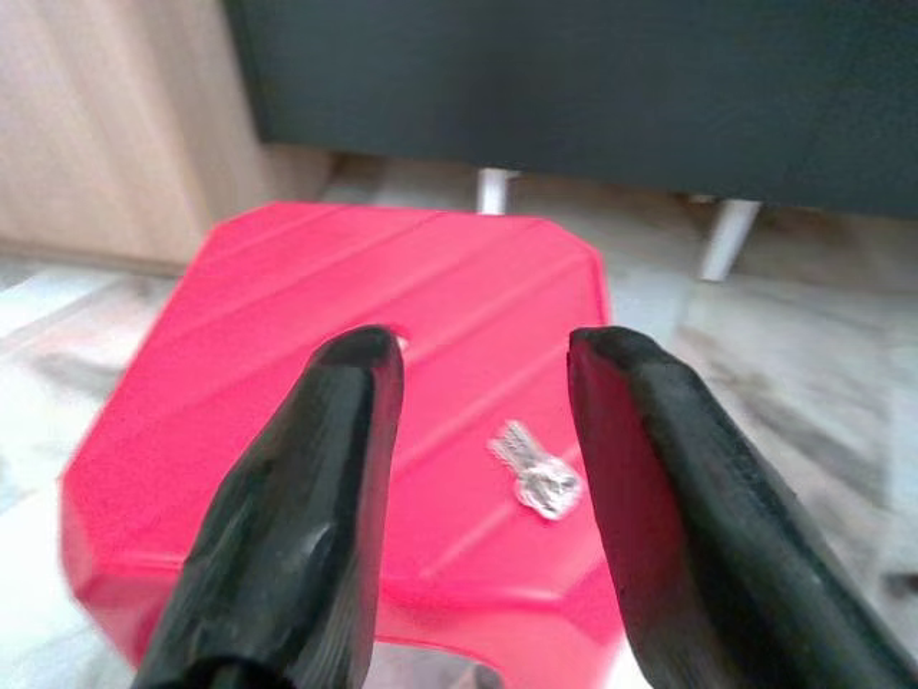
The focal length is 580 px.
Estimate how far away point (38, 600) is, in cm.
62.7
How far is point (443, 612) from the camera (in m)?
0.202
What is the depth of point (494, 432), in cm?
25.0
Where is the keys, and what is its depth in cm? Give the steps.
Location: (534, 471)
Edges: (494, 439), (572, 507)
Span in pixels = √((572 - 494)² + (507 - 439)²) = 103 px
Real span ≈ 4.2 cm
Distance = focal length × real span / span in pixels = 580 × 4.2 / 103 = 23.7 cm
